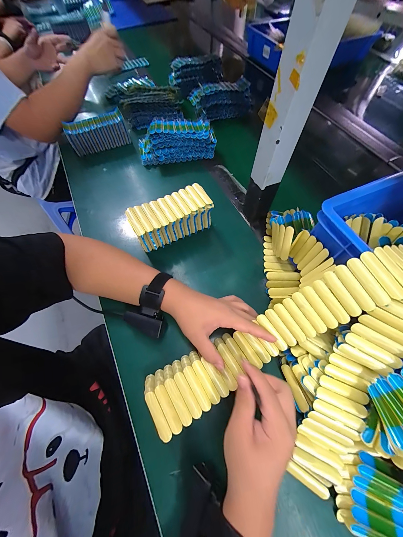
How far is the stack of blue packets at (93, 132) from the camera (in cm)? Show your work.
Edges: (66, 139), (125, 123)
Physical span ≈ 16.6 cm
Span in pixels = √((125 - 66)² + (139 - 123)²) = 61 px
Focal length ≈ 200 px
Depth = focal length × physical span / span in pixels = 200 × 16.6 / 61 = 54.4 cm
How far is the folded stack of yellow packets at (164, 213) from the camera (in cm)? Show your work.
Edges: (134, 231), (213, 201)
Physical span ≈ 17.2 cm
Span in pixels = √((213 - 134)² + (231 - 201)²) = 85 px
Depth = focal length × physical span / span in pixels = 200 × 17.2 / 85 = 40.5 cm
